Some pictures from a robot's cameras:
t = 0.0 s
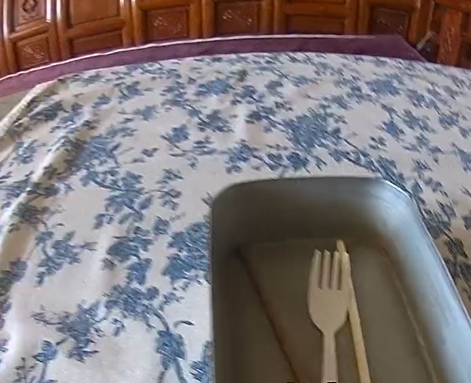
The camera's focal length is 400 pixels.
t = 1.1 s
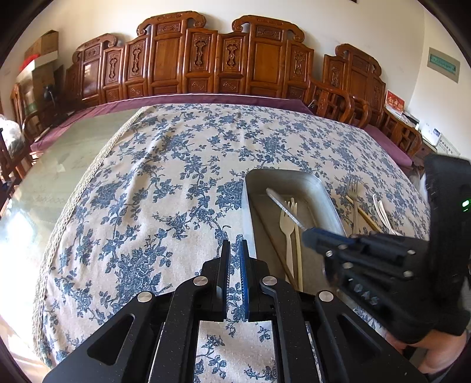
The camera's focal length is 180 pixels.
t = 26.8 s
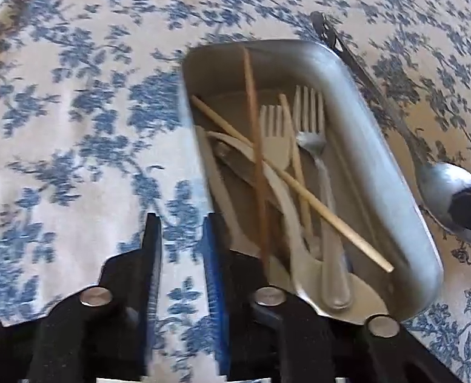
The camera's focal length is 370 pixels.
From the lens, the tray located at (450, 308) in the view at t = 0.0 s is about 7 in away.
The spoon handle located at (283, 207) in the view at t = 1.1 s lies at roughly 10 in from the camera.
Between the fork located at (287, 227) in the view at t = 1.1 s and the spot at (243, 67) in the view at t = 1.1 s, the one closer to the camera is the fork located at (287, 227) in the view at t = 1.1 s.
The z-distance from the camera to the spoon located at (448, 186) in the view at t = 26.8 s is 5 in.
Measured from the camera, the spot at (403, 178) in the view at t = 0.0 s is 14 in away.
